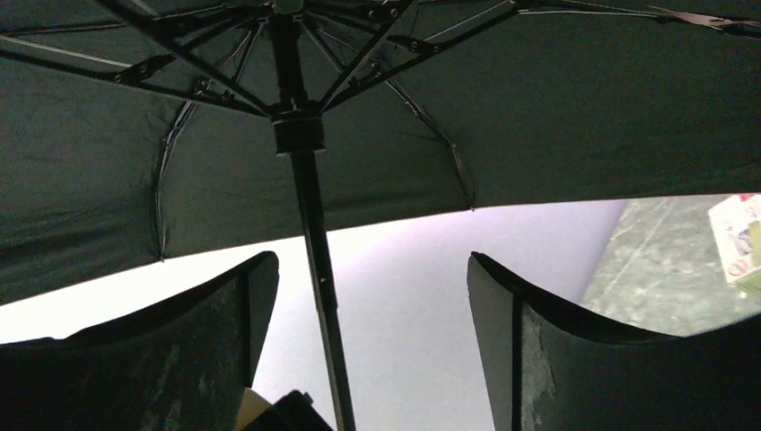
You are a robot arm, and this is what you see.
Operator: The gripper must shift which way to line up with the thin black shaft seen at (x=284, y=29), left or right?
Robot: left
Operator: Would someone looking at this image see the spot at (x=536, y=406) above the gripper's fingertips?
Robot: no
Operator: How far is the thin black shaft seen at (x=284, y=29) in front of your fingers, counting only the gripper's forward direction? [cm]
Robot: roughly 8.7 cm
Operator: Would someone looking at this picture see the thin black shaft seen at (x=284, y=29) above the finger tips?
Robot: yes
